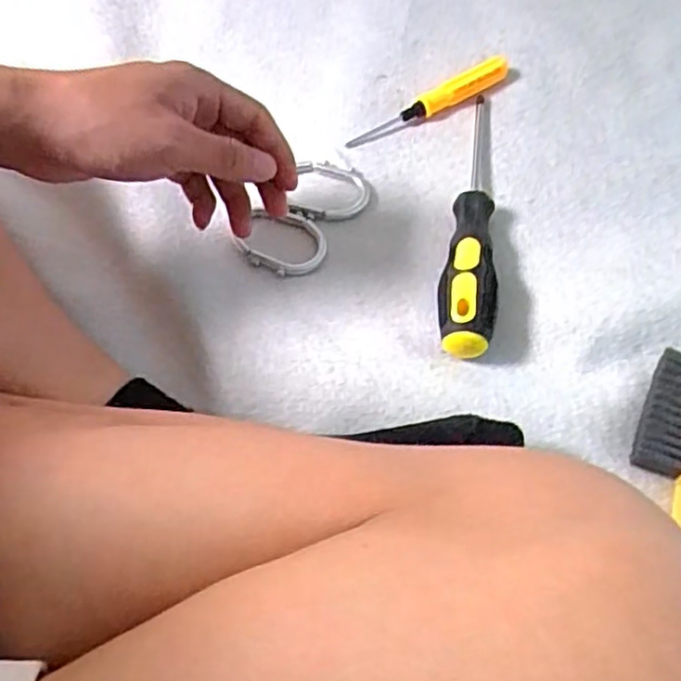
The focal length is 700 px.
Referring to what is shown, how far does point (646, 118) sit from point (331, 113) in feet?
0.70

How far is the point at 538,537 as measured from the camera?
15.7 centimetres

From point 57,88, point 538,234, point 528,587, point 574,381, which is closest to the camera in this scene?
point 528,587

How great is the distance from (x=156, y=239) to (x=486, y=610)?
33.9 centimetres

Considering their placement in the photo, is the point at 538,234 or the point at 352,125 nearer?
the point at 538,234

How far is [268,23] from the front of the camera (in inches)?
20.61

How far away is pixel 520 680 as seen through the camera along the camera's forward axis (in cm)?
13.4

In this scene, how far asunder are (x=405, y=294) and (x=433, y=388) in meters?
0.07

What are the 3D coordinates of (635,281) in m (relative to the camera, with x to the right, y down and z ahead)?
(0.167, -0.033, 0.395)

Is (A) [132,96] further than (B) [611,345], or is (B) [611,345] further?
(B) [611,345]

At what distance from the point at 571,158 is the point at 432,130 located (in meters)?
0.10

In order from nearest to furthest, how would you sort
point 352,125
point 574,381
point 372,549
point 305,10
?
point 372,549
point 574,381
point 352,125
point 305,10

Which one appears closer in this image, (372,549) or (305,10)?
(372,549)

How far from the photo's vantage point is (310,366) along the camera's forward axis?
37.4 cm

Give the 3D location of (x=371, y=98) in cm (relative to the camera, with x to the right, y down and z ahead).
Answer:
(2.2, -17.0, 49.0)

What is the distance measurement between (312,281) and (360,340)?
0.05 metres

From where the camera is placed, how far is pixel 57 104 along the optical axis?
31.4 centimetres

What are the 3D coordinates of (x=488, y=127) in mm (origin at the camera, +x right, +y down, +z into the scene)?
(100, -144, 470)

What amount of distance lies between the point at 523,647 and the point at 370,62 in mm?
457

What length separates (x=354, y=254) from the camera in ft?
1.43

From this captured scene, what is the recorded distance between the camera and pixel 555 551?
152 mm

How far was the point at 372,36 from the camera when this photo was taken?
52.8cm

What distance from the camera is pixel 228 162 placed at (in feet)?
1.14
